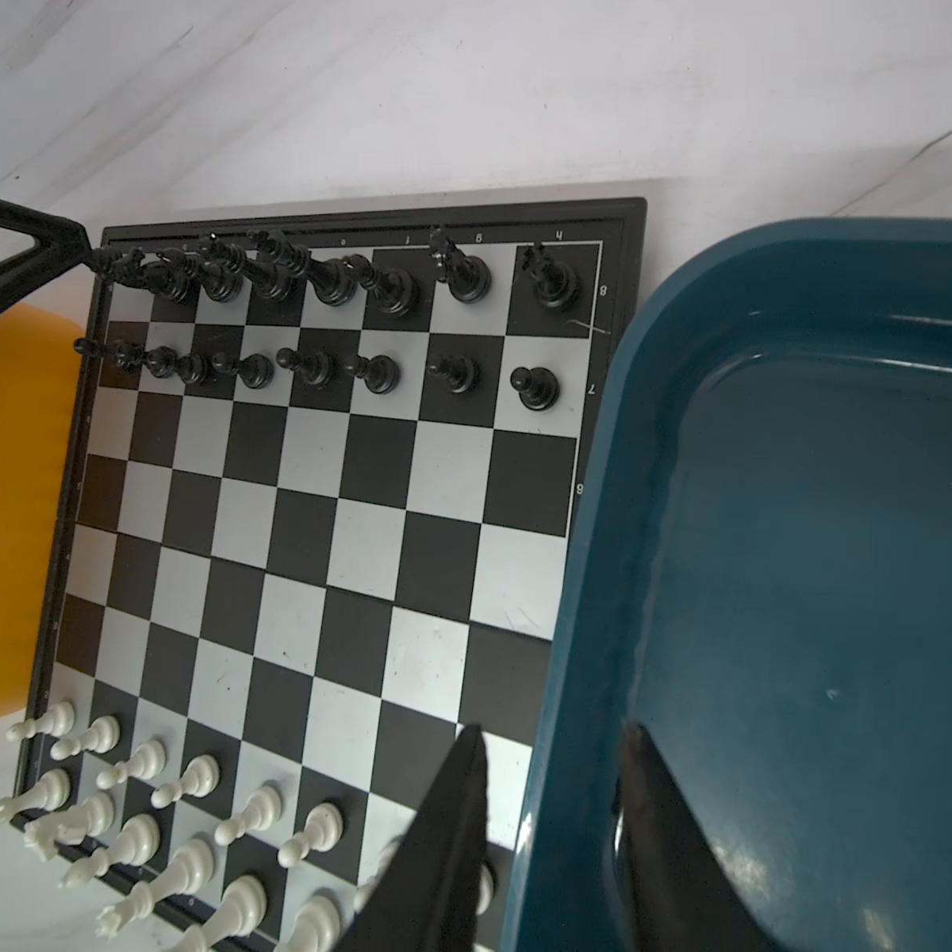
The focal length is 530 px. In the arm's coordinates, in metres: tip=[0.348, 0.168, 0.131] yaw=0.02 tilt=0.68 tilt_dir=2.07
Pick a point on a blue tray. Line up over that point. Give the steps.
Blue tray: at (945, 600)
Where the gripper would land: (645, 632)
Error right in the picture ≈ 0.096 m
Error up in the picture ≈ 0.014 m
Picture right, in the arm's axes = (cos(yaw), sin(yaw)) = (cos(0.02), sin(0.02)) = (1.000, 0.020)
Picture up, in the arm's axes = (-sin(yaw), cos(yaw)) = (-0.020, 1.000)
Move = error right × picture right + error up × picture up = 0.096 × (1.000, 0.020) + 0.014 × (-0.020, 1.000) = (0.096, 0.016) m
New position = tip + move = (0.348, 0.168) + (0.096, 0.016) = (0.444, 0.184) m
Distance to move = √(0.096² + 0.016²) = 0.097 m
Lined up before the move (within 0.02 m)? 0.097 ≥ 0.02, so no
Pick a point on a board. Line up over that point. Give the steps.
Board: at (310, 550)
Where the gripper would land: (645, 632)
Error right in the picture ≈ -0.147 m
Error up in the picture ≈ 0.026 m
Picture right, in the arm's axes = (cos(yaw), sin(yaw)) = (cos(0.02), sin(0.02)) = (1.000, 0.020)
Picture up, in the arm's axes = (-sin(yaw), cos(yaw)) = (-0.020, 1.000)
Move = error right × picture right + error up × picture up = -0.147 × (1.000, 0.020) + 0.026 × (-0.020, 1.000) = (-0.148, 0.023) m
New position = tip + move = (0.348, 0.168) + (-0.148, 0.023) = (0.200, 0.191) m
Distance to move = √((-0.148)² + 0.023²) = 0.150 m
Lined up before the move (within 0.02 m)? 0.150 ≥ 0.02, so no
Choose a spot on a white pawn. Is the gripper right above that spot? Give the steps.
White pawn: at (46, 795)
Where the gripper would land: (645, 632)
Error right in the picture ≈ -0.305 m
Error up in the picture ≈ -0.093 m
Picture right, in the arm's axes = (cos(yaw), sin(yaw)) = (cos(0.02), sin(0.02)) = (1.000, 0.020)
Picture up, in the arm's axes = (-sin(yaw), cos(yaw)) = (-0.020, 1.000)
Move = error right × picture right + error up × picture up = -0.305 × (1.000, 0.020) + (-0.093) × (-0.020, 1.000) = (-0.303, -0.099) m
New position = tip + move = (0.348, 0.168) + (-0.303, -0.099) = (0.045, 0.069) m
Distance to move = √((-0.303)² + (-0.099)²) = 0.319 m
Lined up (within 0.02 m)? 0.319 ≥ 0.02, so no
